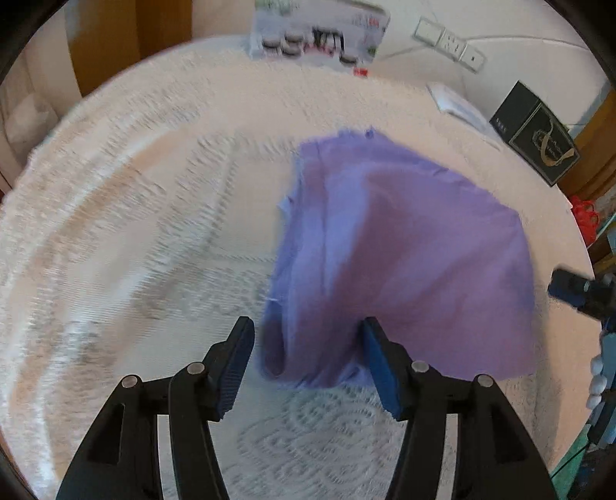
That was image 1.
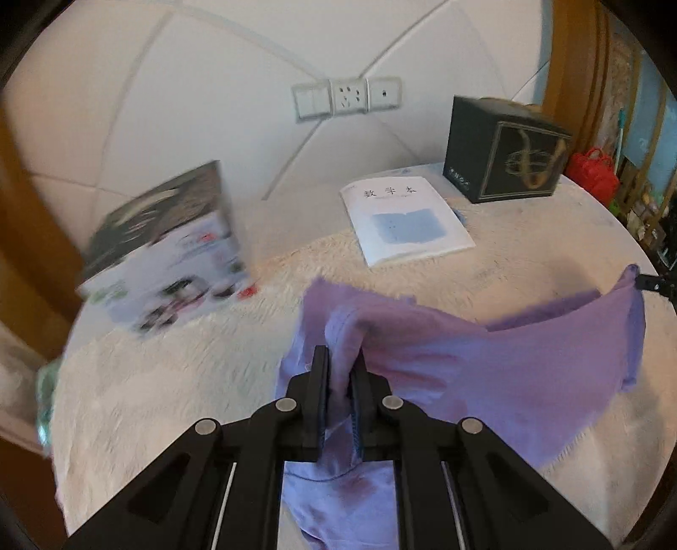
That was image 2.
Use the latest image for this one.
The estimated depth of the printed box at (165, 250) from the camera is 8.8 inches.
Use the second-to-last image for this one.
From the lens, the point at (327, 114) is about 8.8 inches away.
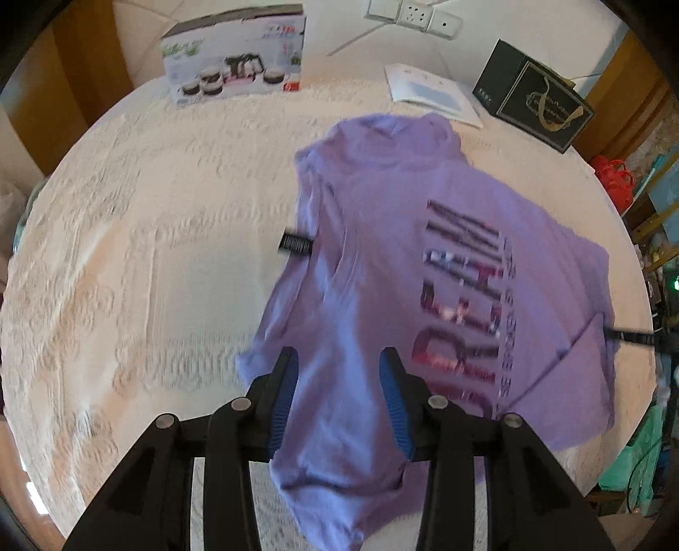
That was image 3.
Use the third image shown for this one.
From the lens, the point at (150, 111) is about 10.8 inches away.
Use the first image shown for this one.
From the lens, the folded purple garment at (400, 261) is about 5.5 inches away.
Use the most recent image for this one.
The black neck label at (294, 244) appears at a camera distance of 8.0 inches.
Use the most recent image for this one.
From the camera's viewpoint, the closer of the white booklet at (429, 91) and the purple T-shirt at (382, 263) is the purple T-shirt.
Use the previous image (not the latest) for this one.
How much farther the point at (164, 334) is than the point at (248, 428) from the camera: 9.1 inches.
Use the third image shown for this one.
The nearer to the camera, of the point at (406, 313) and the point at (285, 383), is the point at (285, 383).
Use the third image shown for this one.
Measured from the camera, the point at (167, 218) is 8.1 inches away.
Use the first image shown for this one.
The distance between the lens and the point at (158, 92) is 8.4 inches.
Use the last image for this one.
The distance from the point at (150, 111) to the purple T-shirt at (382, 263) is 17.6 inches.
